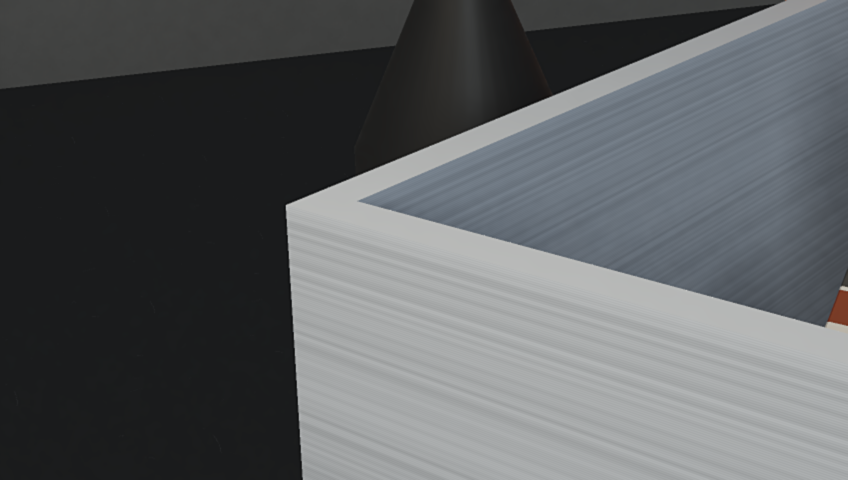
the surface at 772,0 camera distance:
174.7 inches
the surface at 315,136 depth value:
131.3 inches
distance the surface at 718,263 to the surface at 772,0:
160.7 inches
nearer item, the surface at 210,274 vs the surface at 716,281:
the surface at 716,281
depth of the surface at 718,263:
21.0 inches
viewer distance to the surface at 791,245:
22.9 inches
